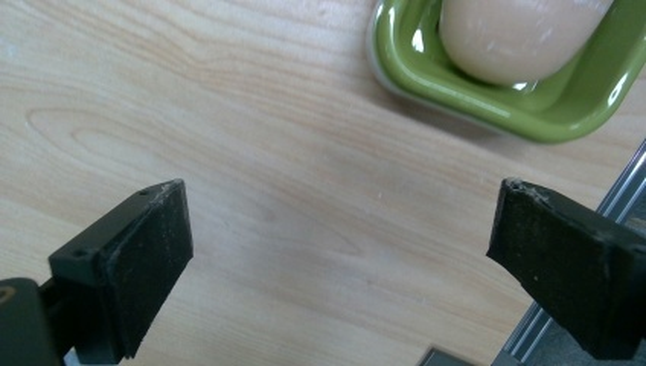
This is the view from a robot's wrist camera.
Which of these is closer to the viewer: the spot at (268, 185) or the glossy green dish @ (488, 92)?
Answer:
the glossy green dish @ (488, 92)
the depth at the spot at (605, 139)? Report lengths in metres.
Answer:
roughly 0.16 metres
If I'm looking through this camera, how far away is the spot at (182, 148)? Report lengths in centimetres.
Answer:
roughly 16 centimetres
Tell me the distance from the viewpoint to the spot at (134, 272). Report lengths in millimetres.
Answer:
roughly 66 millimetres
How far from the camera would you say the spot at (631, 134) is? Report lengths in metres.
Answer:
roughly 0.16 metres
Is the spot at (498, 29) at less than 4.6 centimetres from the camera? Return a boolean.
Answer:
false
